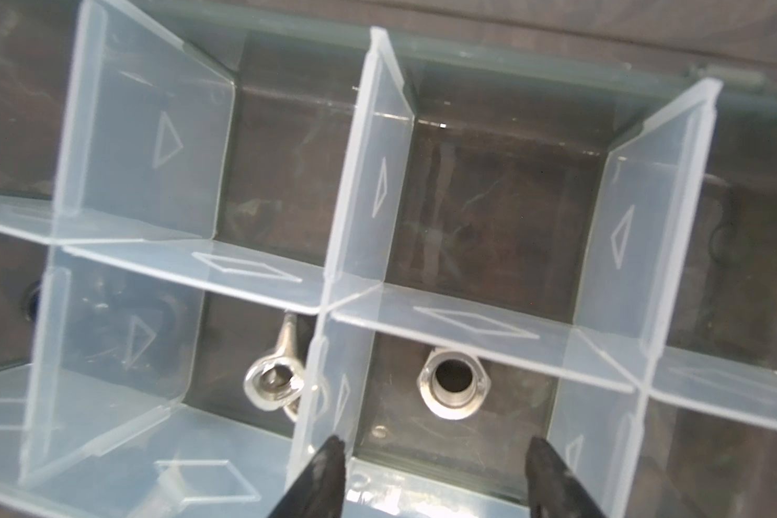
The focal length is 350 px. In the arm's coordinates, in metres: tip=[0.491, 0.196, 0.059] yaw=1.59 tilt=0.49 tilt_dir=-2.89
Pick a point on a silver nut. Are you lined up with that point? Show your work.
Silver nut: at (453, 382)
Going straight down, the gripper lands at: (437, 407)
Offset right in the picture ≈ 0.005 m
Offset up in the picture ≈ 0.006 m
Picture right, in the arm's axes = (cos(yaw), sin(yaw)) = (cos(1.59), sin(1.59)) = (-0.019, 1.000)
Picture up, in the arm's axes = (-sin(yaw), cos(yaw)) = (-1.000, -0.019)
Move = offset right × picture right + offset up × picture up = 0.005 × (-0.019, 1.000) + 0.006 × (-1.000, -0.019) = (-0.006, 0.005) m
Target = tip + move = (0.491, 0.196) + (-0.006, 0.005) = (0.485, 0.201) m
Length of the move = √((-0.006)² + 0.005²) = 0.008 m
Lined up (within 0.02 m)? 0.008 < 0.02, so yes
